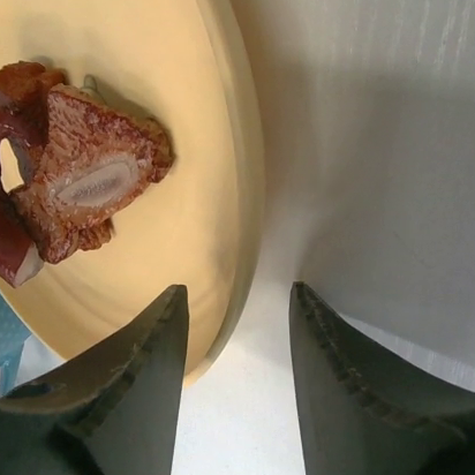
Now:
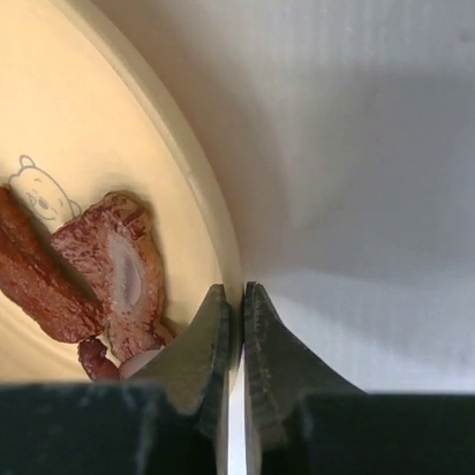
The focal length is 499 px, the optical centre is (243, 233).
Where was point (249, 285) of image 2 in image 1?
on the gripper
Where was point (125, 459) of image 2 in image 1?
on the gripper
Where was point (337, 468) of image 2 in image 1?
on the gripper
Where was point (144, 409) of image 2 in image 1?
on the gripper
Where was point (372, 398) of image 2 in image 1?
on the gripper
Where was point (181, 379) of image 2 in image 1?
on the gripper
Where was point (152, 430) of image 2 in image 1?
on the gripper
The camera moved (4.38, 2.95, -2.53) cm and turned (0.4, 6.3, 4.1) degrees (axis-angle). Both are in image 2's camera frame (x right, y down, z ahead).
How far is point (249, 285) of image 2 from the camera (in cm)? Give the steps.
Same point in image 1: it moves with the camera, so can't triangulate
Depth by eye ≈ 13.8 cm
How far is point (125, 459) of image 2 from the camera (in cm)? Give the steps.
Same point in image 1: it moves with the camera, so can't triangulate
Depth by eye ≈ 3.1 cm
